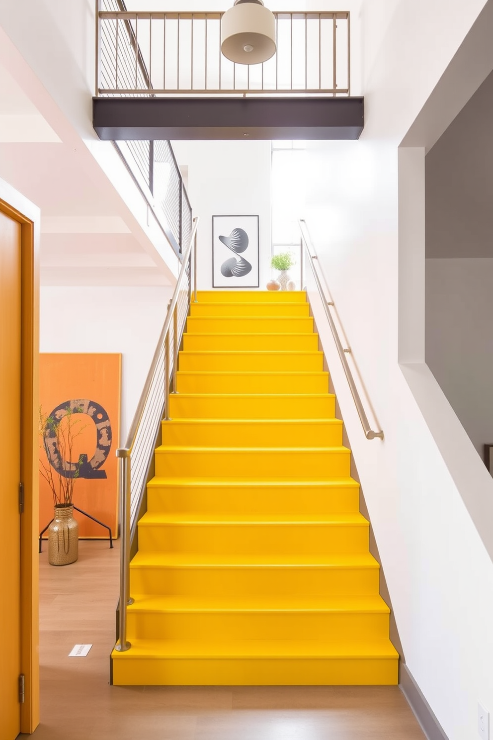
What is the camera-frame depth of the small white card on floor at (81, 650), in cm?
287.5
